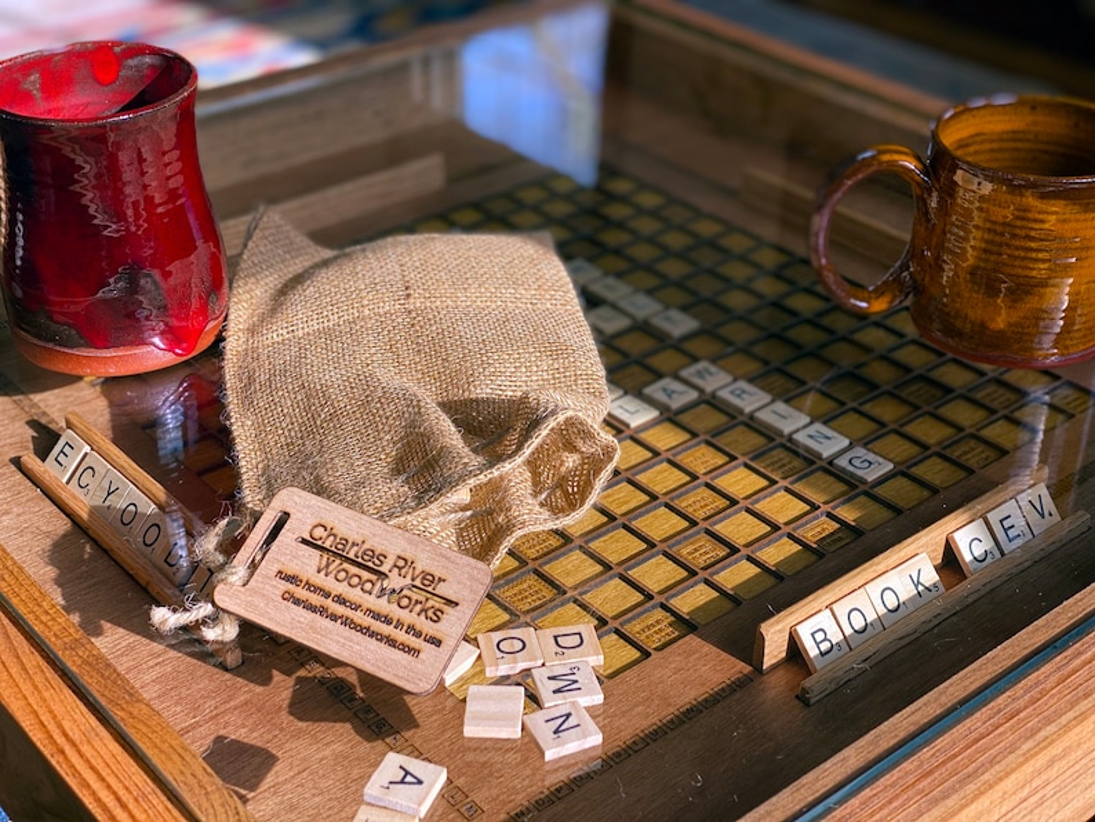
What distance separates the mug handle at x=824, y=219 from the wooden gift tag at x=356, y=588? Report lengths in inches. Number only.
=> 10.4
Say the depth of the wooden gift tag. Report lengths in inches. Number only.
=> 23.8
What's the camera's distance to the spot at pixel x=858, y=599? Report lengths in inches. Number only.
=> 25.2
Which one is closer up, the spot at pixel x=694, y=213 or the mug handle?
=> mug handle
